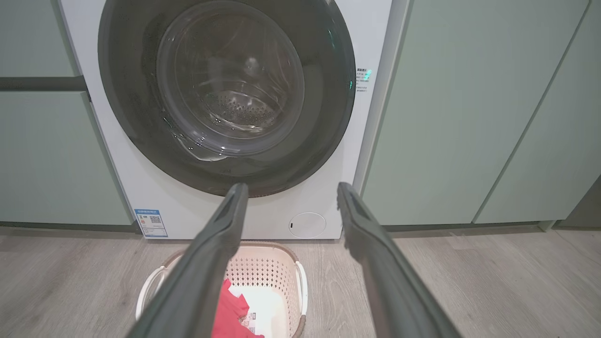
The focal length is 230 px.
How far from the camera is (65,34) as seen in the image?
1.333ft

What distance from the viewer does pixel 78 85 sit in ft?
1.501

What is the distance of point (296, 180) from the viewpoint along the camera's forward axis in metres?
0.537

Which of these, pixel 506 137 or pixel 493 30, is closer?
pixel 493 30

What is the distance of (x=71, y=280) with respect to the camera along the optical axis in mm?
595

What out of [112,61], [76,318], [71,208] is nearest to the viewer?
[112,61]

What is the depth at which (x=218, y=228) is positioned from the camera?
0.078m

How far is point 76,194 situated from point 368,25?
818mm

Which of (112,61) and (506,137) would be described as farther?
(506,137)

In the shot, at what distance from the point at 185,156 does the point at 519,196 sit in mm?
1007

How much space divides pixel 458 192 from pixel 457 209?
0.073 m

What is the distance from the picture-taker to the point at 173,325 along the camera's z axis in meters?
0.050

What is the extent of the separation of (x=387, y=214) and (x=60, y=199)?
3.036ft

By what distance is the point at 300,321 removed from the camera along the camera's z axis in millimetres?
398

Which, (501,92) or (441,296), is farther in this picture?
(441,296)

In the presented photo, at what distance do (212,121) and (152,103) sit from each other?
12.3 cm

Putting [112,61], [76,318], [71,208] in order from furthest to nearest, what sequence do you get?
[71,208] → [76,318] → [112,61]

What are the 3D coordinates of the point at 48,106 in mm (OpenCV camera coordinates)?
(-540, -121, 469)

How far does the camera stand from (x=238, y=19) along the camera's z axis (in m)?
0.425

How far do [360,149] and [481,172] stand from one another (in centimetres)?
38.2

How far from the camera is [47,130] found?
1.630 ft

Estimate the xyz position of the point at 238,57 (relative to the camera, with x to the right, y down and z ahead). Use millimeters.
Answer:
(-123, -214, 464)

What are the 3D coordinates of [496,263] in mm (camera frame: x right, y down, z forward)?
(652, 333, 735)
